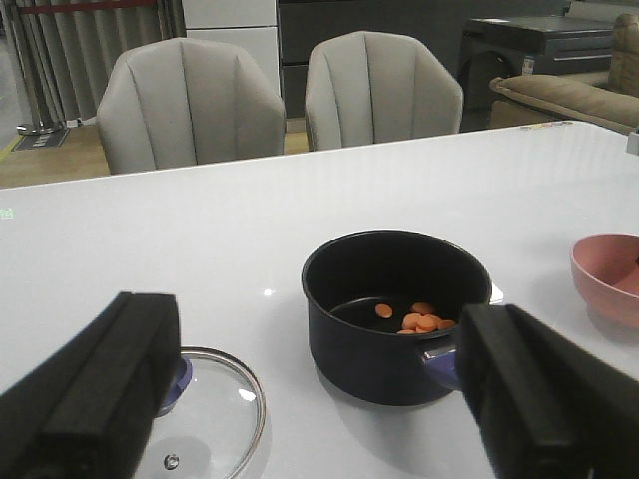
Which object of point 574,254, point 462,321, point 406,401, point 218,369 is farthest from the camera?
point 574,254

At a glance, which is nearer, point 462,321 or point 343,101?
point 462,321

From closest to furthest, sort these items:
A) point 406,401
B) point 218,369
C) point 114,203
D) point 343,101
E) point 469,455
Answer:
point 469,455
point 406,401
point 218,369
point 114,203
point 343,101

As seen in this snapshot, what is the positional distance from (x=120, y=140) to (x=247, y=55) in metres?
0.415

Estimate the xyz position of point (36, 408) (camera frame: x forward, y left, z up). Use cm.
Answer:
(7.2, 4.1, -2.8)

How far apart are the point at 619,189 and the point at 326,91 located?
2.586 ft

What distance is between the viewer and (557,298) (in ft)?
1.781

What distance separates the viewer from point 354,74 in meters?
1.425

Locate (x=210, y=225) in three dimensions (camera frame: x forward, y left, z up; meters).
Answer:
(0.728, 0.164, -0.011)

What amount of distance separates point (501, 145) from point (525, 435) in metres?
1.004

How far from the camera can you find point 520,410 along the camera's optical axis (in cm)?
7.9

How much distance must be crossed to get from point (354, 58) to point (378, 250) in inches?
40.53

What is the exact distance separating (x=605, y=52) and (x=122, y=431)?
2.330 m

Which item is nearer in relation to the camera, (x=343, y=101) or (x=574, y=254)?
(x=574, y=254)

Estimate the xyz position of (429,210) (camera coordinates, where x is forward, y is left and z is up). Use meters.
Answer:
(0.755, -0.169, 0.011)

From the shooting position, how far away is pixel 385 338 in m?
0.379

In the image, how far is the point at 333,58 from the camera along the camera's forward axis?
1.389m

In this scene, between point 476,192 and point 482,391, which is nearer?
point 482,391

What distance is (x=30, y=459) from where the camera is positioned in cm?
6.6

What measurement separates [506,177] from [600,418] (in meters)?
0.845

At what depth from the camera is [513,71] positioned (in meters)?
2.054

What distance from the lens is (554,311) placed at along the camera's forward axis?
0.523 metres

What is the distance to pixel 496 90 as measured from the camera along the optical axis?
6.177ft
